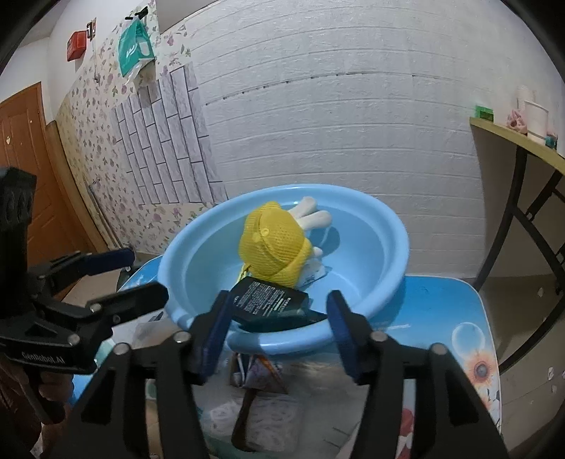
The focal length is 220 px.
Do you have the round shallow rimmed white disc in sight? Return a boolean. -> False
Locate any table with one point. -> 441,307
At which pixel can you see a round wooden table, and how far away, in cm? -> The camera can't see the round wooden table from here.
